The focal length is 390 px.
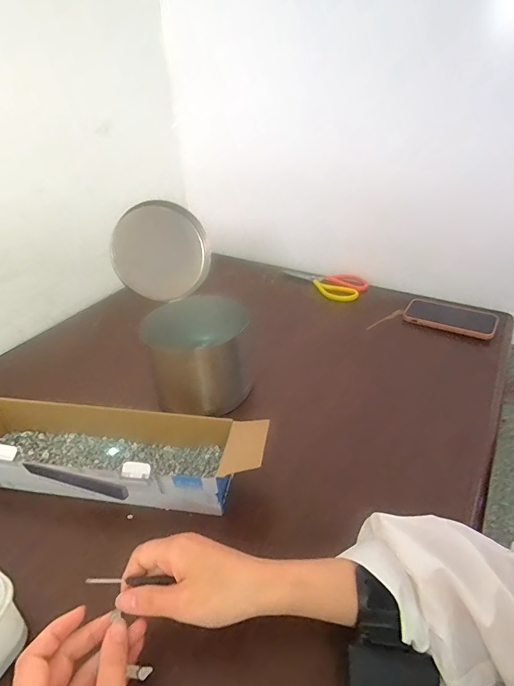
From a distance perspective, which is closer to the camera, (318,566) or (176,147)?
(318,566)

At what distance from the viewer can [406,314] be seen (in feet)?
2.46

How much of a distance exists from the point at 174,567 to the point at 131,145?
32.61 inches

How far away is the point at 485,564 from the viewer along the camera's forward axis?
12.17 inches

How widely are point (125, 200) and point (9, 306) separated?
333 mm

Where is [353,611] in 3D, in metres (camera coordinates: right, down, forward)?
(0.077, 0.213, 0.308)

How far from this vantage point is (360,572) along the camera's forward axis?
0.31 m

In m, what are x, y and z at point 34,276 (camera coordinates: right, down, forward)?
(-0.447, -0.133, 0.781)

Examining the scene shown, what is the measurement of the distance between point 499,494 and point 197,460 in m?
1.29

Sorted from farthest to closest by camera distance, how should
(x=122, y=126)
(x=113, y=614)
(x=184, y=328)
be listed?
(x=122, y=126), (x=184, y=328), (x=113, y=614)

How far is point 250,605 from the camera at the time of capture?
296mm

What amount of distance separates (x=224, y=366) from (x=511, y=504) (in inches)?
49.98

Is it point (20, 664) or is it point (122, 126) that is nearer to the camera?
point (20, 664)

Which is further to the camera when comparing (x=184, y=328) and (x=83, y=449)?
(x=184, y=328)

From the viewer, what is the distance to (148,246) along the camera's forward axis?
584mm

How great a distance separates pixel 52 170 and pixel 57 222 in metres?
0.10

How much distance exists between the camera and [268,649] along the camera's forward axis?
1.149 ft

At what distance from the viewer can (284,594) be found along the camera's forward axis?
0.30 metres

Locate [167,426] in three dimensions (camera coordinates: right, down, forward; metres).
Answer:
(-0.114, 0.106, 0.492)

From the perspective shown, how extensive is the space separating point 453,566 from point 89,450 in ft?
1.40

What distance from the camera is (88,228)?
2.765ft

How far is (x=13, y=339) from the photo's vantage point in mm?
753

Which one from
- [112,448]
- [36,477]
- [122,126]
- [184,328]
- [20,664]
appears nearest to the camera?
[20,664]
